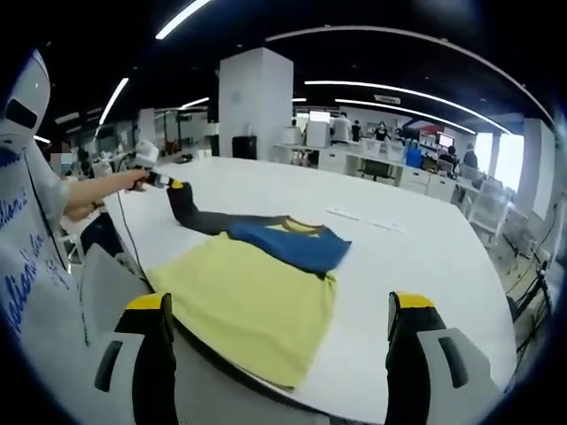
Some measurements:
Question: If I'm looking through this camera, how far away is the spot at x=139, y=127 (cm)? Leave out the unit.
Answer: 439.3

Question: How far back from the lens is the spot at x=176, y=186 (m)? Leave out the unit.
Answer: 0.512

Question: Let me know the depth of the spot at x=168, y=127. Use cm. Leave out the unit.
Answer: 513.0

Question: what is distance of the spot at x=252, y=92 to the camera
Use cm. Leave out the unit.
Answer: 265.4

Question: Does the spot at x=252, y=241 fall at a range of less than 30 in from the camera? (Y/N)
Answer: Y

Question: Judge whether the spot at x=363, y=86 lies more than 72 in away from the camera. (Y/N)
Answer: Y

